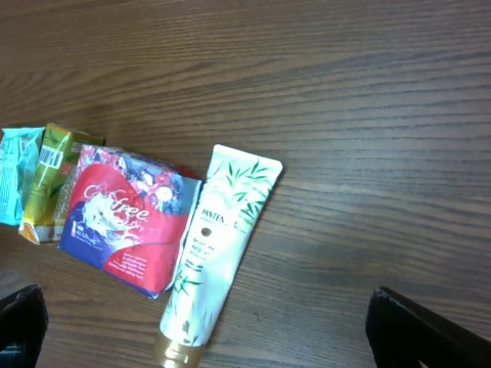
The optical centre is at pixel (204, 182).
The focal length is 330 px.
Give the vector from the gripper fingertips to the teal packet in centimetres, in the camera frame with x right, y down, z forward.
(-24.3, -6.4, 33.4)
